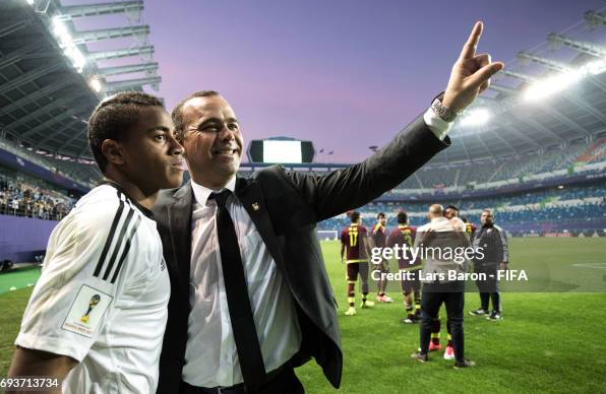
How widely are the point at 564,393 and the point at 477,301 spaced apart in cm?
667

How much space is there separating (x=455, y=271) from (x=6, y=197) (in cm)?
2157

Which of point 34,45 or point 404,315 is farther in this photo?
point 34,45

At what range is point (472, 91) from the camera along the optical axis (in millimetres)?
1604

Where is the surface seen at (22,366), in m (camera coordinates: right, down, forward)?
(-0.78, 0.47, 1.07)

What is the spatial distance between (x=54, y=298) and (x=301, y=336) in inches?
45.7

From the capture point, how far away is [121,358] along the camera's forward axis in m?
1.32

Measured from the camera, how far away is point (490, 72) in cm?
156

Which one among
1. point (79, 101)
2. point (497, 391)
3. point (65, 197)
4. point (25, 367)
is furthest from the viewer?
point (65, 197)

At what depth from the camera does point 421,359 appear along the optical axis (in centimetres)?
579

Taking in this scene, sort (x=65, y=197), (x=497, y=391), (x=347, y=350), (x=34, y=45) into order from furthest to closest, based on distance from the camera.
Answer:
(x=65, y=197) → (x=34, y=45) → (x=347, y=350) → (x=497, y=391)

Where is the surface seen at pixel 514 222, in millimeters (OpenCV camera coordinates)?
(25848, 3156, 46768)

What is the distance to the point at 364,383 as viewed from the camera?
4907 millimetres

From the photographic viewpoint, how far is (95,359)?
1268 mm

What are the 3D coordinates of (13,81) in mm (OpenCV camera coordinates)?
(-17259, -6887, 22838)

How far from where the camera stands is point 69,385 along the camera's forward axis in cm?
128

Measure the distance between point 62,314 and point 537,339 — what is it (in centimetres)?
792

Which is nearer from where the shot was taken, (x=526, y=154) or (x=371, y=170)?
(x=371, y=170)

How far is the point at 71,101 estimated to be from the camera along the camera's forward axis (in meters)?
28.6

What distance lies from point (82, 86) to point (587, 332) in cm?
3013

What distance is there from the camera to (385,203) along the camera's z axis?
6519cm

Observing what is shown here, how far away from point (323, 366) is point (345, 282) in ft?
41.7

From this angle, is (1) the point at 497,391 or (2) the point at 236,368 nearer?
(2) the point at 236,368
